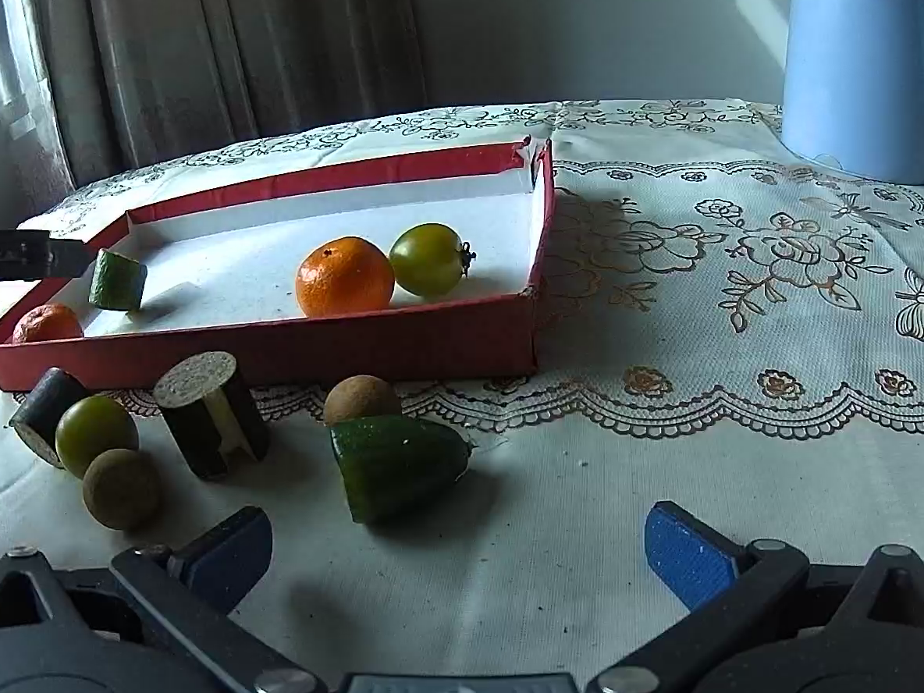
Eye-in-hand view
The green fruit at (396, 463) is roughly 0.03 m across.
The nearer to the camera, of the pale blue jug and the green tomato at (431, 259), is the green tomato.
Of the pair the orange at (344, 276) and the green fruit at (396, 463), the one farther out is the orange.
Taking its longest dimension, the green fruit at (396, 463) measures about 0.04 m.
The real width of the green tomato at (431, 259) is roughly 0.03 m.
